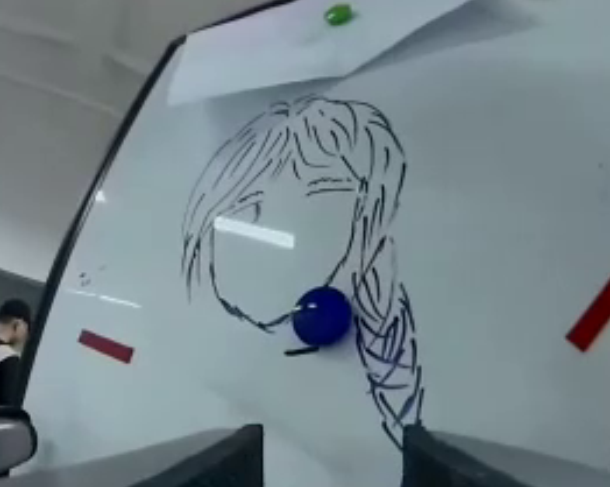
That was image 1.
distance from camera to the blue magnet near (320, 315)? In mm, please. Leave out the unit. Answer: 160
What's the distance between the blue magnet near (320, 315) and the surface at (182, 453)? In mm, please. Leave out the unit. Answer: 94
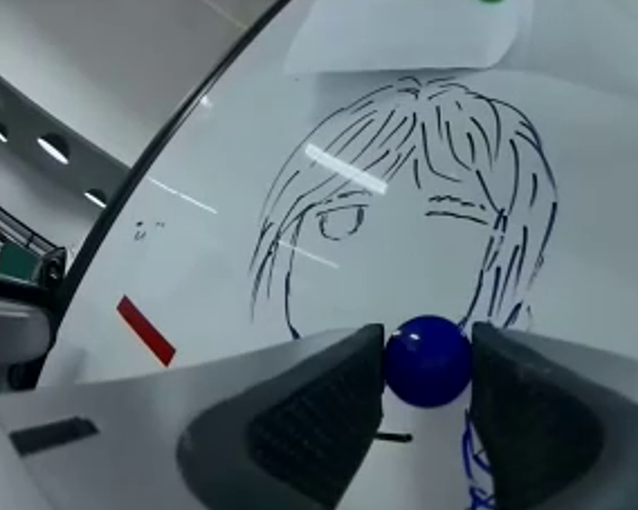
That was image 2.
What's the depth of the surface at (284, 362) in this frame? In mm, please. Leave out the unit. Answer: 92
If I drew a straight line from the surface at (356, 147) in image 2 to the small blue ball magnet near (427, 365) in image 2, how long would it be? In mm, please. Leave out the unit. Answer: 128
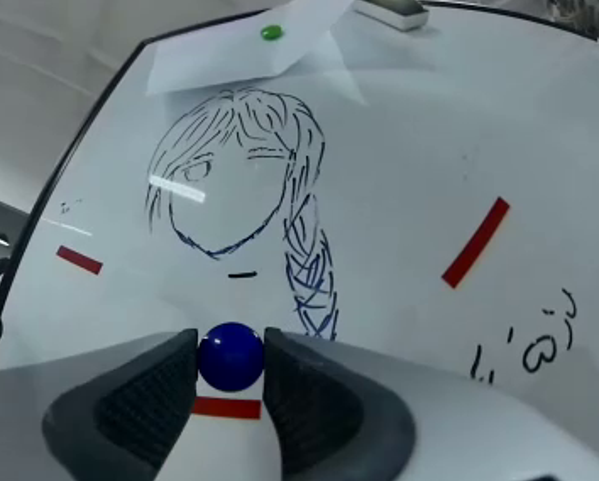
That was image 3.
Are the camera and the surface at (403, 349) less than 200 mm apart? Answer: Yes.
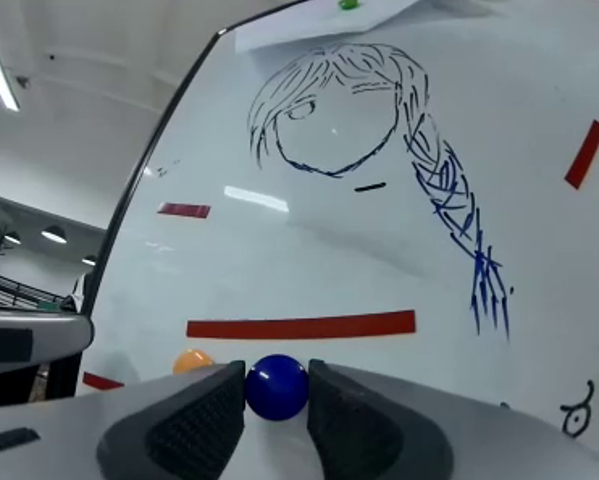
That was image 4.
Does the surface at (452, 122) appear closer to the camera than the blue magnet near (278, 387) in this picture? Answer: No.
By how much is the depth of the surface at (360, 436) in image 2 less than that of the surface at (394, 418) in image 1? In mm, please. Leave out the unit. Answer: 28
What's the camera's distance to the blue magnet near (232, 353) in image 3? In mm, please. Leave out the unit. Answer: 103
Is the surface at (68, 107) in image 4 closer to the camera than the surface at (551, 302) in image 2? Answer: No.
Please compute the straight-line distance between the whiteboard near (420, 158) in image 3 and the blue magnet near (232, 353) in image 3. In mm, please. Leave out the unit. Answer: 179
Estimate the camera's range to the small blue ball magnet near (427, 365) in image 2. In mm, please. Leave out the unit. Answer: 110
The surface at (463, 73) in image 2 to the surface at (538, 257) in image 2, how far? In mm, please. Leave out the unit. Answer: 133
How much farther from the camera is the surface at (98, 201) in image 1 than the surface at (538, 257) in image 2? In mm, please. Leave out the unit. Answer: 191
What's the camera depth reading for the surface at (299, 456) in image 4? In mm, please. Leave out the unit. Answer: 90
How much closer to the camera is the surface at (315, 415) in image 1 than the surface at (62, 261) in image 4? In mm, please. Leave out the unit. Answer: 3141
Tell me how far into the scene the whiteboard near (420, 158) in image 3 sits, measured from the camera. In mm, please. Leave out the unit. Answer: 184
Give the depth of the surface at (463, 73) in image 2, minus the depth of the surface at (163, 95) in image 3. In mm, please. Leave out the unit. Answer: -63
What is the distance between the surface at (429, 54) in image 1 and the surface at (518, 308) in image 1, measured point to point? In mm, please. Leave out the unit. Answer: 205
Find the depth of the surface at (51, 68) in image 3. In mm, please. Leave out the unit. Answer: 1585
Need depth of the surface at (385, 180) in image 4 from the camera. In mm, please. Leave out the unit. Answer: 137
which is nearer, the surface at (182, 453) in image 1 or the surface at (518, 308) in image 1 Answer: surface at (182, 453) in image 1
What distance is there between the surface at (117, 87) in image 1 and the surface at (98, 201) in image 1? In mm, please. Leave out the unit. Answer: 3132
